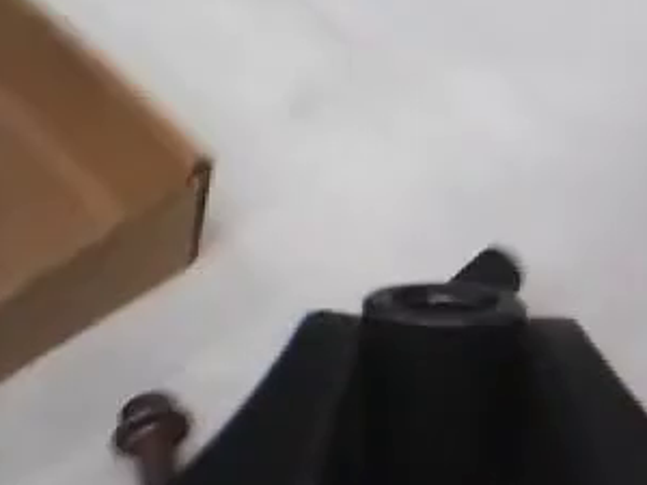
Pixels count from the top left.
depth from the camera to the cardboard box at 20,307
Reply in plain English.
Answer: About 29.7 cm.
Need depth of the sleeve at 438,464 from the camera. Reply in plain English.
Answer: Around 10.6 cm.
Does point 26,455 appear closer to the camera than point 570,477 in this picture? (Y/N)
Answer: N.
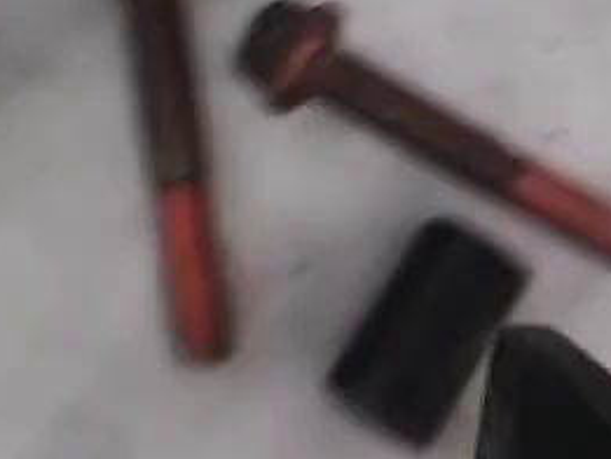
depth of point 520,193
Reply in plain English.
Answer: About 19.2 cm.
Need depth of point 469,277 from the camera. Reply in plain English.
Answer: Around 18.1 cm.
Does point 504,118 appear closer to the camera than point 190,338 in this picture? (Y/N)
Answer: N.
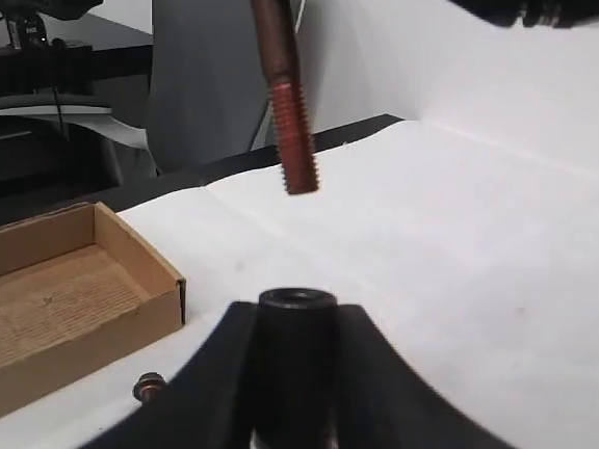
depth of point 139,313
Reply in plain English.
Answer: About 34.2 cm.
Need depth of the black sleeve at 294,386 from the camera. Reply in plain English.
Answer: Around 10.4 cm.
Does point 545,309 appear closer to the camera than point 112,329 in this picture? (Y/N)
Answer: N.
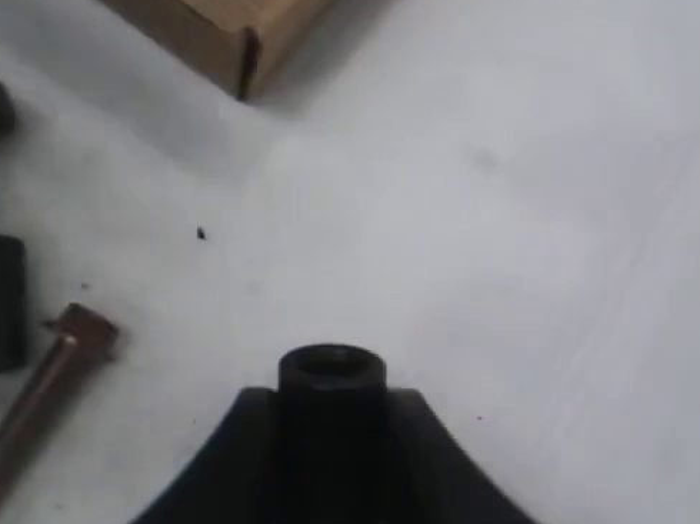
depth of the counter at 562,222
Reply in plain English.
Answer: About 23.4 cm.
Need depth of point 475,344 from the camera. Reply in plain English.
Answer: Around 21.8 cm.
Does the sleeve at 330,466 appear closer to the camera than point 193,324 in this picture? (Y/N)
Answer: Y.
